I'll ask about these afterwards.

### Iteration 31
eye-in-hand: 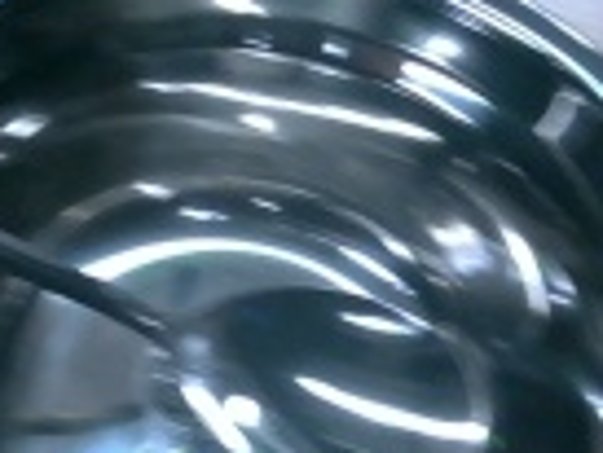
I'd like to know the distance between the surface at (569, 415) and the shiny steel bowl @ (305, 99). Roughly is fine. Approximately 0.07 m.
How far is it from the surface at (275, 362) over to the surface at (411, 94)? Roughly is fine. Approximately 0.05 m.
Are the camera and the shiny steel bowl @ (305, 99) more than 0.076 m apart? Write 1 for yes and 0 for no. 1
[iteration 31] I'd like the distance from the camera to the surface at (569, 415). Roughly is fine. Approximately 0.14 m.

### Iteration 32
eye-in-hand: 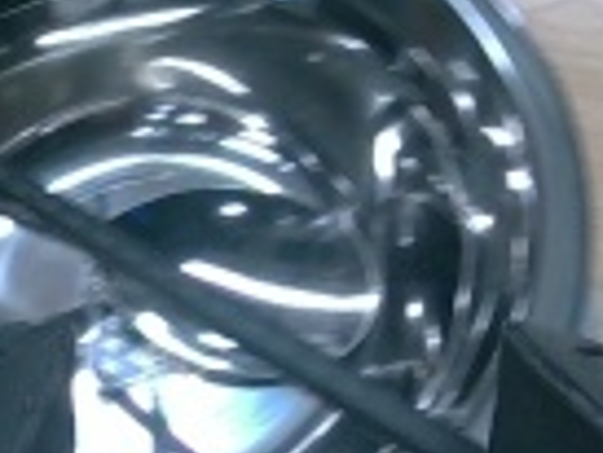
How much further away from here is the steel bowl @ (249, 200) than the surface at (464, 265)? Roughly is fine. Approximately 0.03 m.
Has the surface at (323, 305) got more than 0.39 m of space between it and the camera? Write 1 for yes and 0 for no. 0
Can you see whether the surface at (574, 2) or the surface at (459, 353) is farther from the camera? The surface at (574, 2).

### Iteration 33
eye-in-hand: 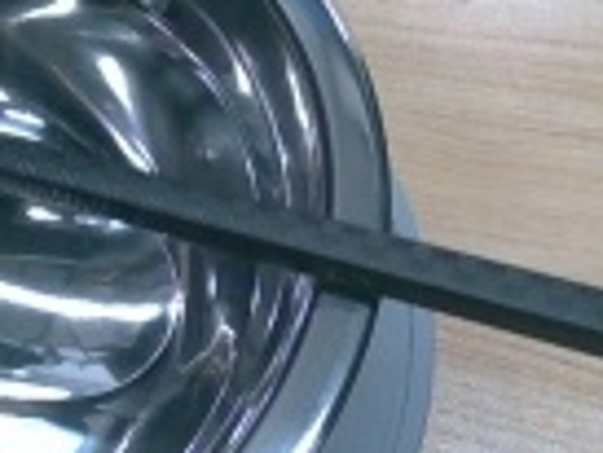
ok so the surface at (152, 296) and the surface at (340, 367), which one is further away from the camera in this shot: The surface at (152, 296).
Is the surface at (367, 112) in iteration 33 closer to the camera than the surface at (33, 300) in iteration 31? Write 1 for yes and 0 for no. 1

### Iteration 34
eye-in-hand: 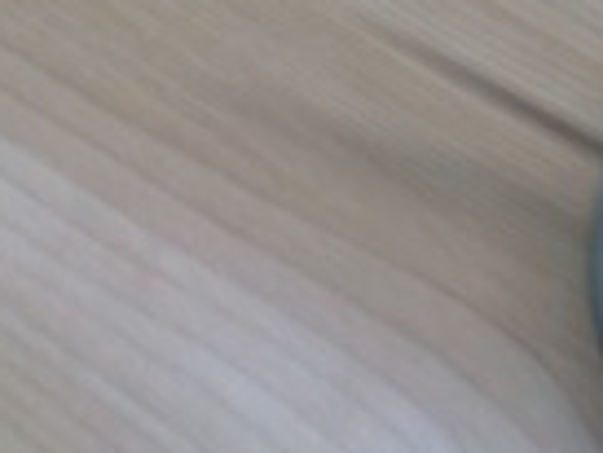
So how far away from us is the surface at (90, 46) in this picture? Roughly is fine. Approximately 0.25 m.

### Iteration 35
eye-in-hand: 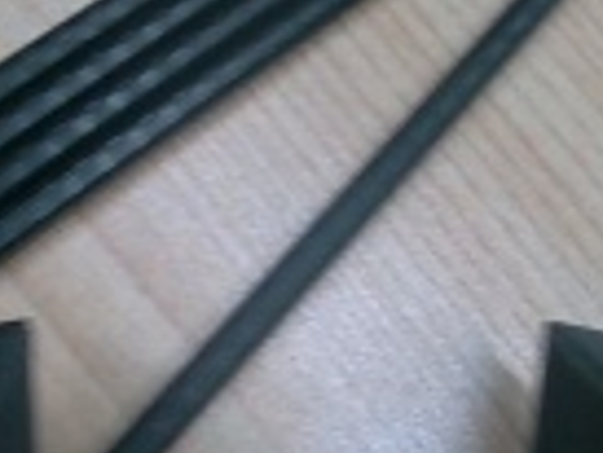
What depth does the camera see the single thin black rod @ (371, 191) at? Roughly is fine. Approximately 0.12 m.
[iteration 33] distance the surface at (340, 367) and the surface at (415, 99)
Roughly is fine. Approximately 0.09 m.
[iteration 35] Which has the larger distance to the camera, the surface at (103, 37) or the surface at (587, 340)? The surface at (103, 37).
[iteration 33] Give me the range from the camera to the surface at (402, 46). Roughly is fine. Approximately 0.19 m.
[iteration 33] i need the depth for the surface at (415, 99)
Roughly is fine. Approximately 0.19 m.
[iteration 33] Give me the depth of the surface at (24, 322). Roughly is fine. Approximately 0.14 m.
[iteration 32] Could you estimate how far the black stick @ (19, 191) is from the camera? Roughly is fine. Approximately 0.16 m.
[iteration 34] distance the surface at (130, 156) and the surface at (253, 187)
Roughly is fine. Approximately 0.03 m.
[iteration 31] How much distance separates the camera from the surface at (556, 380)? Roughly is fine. Approximately 0.15 m.
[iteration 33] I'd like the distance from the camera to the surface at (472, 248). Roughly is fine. Approximately 0.17 m.
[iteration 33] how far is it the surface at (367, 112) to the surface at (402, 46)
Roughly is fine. Approximately 0.08 m.
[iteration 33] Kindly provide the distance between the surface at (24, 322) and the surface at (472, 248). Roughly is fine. Approximately 0.08 m.
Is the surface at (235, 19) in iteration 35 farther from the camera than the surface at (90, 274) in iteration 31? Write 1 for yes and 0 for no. 0
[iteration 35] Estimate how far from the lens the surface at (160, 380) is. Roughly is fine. Approximately 0.11 m.
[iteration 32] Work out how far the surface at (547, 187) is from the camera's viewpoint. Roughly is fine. Approximately 0.14 m.
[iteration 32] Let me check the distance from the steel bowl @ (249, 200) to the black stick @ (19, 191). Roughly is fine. Approximately 0.04 m.
